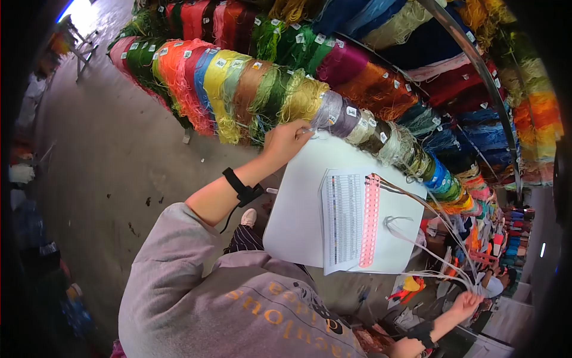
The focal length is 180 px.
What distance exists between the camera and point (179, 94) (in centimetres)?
39.8

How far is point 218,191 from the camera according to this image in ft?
1.097

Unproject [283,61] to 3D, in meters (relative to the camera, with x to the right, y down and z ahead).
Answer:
(-0.015, -0.363, 0.468)

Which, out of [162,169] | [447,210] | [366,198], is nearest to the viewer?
[366,198]

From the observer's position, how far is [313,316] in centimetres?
24.1

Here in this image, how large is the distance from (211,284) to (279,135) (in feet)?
0.981

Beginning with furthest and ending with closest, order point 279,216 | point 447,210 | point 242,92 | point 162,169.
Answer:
point 162,169, point 447,210, point 279,216, point 242,92

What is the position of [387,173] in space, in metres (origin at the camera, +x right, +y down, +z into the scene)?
(0.326, -0.025, 0.543)

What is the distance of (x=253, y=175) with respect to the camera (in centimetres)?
36.4

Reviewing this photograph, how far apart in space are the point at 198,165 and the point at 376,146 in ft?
3.751

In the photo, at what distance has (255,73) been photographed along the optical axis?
1.132 feet

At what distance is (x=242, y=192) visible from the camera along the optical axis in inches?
14.21

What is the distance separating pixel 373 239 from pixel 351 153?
11.20 inches

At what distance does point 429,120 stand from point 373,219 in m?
0.402

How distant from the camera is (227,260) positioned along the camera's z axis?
1.494 ft

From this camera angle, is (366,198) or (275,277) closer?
(275,277)

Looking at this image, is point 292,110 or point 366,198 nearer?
point 292,110

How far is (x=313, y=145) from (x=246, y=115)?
212 millimetres

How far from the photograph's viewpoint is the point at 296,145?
388mm

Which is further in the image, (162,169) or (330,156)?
(162,169)

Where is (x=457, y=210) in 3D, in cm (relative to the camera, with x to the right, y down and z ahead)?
(93.9, 16.2, 67.8)

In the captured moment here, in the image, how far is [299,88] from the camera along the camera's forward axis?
0.371 meters

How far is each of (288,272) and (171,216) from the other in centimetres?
31.1
